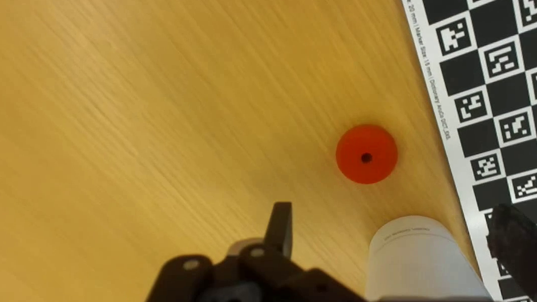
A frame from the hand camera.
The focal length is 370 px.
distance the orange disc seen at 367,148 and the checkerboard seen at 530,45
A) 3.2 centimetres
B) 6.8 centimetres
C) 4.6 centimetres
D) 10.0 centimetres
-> D
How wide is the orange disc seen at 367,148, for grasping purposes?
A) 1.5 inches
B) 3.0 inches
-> A
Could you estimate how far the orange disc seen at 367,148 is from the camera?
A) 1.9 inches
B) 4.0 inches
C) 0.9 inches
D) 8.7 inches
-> D
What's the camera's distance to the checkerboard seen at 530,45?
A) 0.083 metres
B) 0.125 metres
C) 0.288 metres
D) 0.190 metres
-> D
